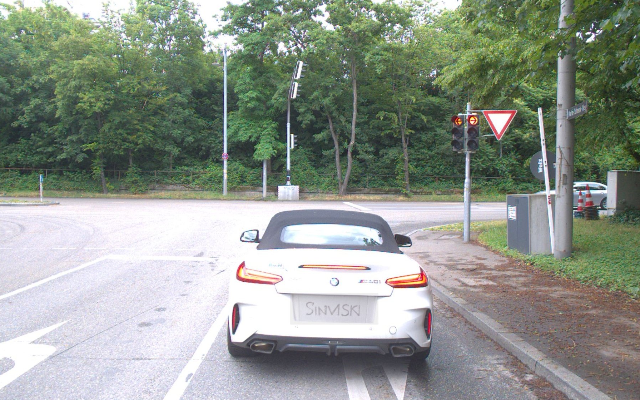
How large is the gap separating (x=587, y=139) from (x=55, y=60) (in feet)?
117

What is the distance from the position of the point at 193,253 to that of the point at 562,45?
827 cm

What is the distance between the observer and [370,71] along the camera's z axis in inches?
1597

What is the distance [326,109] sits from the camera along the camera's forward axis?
3980 centimetres

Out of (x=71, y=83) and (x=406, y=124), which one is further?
(x=406, y=124)

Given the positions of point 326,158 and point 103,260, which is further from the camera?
point 326,158

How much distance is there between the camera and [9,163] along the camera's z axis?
40749mm

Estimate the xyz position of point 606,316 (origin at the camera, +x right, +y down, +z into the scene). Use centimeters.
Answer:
(331, 128, 667)

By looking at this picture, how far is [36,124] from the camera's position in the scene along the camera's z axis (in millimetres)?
40440

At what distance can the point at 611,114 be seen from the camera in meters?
14.9

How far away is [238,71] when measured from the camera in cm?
4039

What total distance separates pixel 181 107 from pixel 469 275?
38679 mm

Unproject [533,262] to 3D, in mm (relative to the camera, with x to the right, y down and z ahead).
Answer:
(4120, 1142, 11157)

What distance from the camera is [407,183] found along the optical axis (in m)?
39.9

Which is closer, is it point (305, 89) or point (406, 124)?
point (305, 89)

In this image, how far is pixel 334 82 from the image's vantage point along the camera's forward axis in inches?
1527

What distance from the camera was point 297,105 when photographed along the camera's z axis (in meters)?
39.9

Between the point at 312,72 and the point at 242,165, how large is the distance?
8.15 metres

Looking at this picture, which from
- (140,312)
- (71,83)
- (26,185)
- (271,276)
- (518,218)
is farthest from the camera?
(26,185)

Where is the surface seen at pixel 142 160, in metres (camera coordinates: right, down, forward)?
(-12.95, -2.74, 42.10)

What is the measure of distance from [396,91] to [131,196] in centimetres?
1928

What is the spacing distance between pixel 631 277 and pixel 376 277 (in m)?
5.89

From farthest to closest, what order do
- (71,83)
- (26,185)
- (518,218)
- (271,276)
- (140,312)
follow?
(26,185), (71,83), (518,218), (140,312), (271,276)
